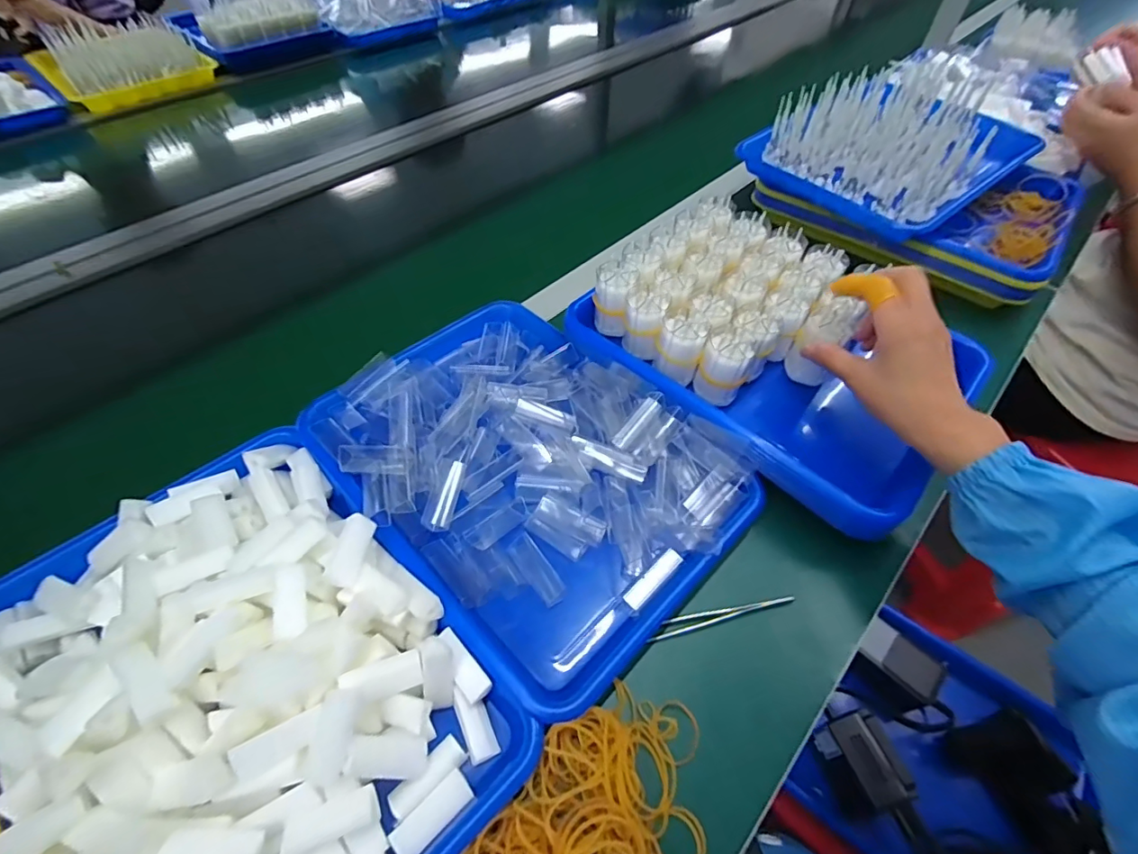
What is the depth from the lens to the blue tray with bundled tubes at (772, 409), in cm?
46.8
